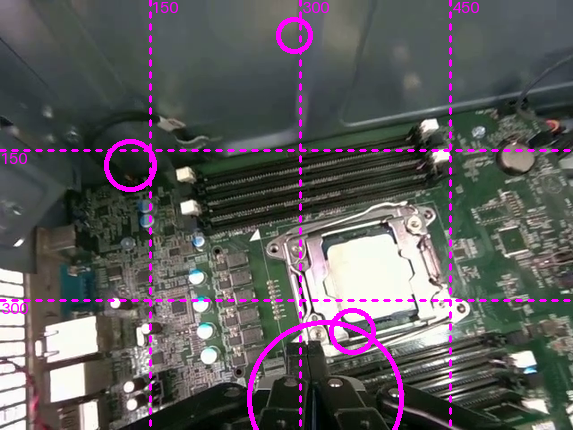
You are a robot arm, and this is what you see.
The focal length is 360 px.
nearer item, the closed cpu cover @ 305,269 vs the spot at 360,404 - The spot at 360,404
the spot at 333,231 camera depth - 20 centimeters
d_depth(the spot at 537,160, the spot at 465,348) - 4 centimeters
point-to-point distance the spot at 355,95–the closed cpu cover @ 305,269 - 10 centimeters
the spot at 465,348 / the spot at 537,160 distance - 13 centimeters
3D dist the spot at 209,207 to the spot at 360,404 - 14 centimeters
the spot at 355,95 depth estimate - 19 centimeters
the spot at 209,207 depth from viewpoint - 20 centimeters
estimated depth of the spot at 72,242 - 18 centimeters
